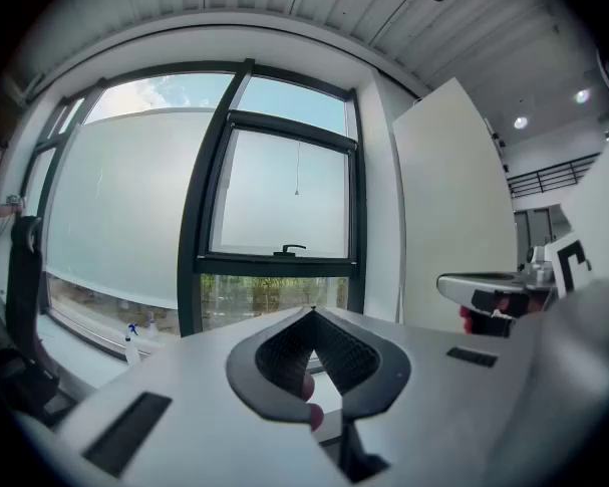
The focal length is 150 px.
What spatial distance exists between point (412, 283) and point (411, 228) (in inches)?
9.14

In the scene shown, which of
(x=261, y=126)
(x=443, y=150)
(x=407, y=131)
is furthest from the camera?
(x=261, y=126)

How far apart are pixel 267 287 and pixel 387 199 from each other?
0.796 m

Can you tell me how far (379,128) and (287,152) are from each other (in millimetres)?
602

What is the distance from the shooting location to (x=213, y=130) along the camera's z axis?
623mm

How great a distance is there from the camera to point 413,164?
530 millimetres

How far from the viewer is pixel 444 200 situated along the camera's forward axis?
405mm

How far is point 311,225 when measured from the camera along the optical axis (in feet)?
2.882

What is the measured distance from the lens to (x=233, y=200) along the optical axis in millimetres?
756

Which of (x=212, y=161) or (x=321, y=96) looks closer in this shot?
(x=212, y=161)

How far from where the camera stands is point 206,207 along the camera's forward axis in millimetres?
646

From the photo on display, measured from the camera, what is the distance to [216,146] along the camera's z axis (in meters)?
0.646

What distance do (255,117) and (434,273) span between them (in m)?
1.164

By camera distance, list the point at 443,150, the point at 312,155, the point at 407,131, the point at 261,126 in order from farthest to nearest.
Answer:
the point at 312,155, the point at 261,126, the point at 407,131, the point at 443,150

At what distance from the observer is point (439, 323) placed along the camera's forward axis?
384mm

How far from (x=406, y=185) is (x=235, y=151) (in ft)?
3.067

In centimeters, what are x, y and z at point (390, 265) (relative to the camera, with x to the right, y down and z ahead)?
(41.5, 11.0, 66.6)

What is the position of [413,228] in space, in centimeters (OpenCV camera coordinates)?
(45.5, -6.0, 54.3)

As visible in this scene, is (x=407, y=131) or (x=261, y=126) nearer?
(x=407, y=131)

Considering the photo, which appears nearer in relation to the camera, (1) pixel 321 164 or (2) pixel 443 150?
(2) pixel 443 150

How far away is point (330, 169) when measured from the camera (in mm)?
941

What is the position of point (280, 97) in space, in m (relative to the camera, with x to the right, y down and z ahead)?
(-0.194, -1.084, 0.857)

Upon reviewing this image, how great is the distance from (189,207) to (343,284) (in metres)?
0.966
